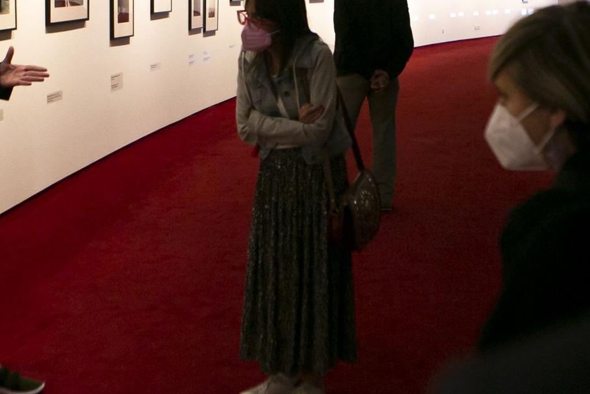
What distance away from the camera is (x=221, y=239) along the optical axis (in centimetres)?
831

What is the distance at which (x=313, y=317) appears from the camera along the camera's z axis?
4925 mm

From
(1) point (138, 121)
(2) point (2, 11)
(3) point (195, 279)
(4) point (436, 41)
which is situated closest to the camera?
(3) point (195, 279)

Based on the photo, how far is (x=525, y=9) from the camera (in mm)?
39193

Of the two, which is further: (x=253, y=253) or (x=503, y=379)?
(x=253, y=253)

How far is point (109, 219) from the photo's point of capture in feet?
29.6

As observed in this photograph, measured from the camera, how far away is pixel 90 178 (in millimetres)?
10674

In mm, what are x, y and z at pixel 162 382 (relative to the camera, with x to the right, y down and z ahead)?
(-718, 1002, 5473)

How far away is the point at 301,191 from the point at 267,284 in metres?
0.49

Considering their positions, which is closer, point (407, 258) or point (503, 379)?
point (503, 379)

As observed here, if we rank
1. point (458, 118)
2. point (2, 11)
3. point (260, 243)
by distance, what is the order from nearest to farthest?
point (260, 243) < point (2, 11) < point (458, 118)

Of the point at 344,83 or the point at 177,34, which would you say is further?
the point at 177,34

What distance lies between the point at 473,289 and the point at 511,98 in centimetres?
445

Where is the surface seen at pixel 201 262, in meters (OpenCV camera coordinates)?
(-0.71, 0.50, 7.64)

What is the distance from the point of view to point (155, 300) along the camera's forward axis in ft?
22.3

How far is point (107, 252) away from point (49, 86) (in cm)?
266

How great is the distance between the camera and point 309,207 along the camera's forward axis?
15.7 ft

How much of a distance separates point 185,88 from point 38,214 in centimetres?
578

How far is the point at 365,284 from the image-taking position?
7085 millimetres

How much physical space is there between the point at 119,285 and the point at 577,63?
5.05m

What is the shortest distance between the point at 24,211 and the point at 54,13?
6.77 feet

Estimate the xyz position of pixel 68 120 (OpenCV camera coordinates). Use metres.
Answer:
(-2.35, -0.80, 10.39)

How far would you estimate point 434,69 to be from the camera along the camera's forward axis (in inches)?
899
